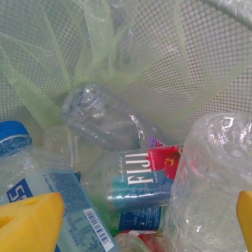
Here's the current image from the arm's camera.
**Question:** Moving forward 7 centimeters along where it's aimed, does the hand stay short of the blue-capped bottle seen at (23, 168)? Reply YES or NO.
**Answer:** NO

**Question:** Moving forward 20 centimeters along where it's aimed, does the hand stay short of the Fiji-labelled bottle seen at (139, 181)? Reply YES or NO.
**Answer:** NO

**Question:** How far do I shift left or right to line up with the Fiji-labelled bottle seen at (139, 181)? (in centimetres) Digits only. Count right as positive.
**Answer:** -0.9

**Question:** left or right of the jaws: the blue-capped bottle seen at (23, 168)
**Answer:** left

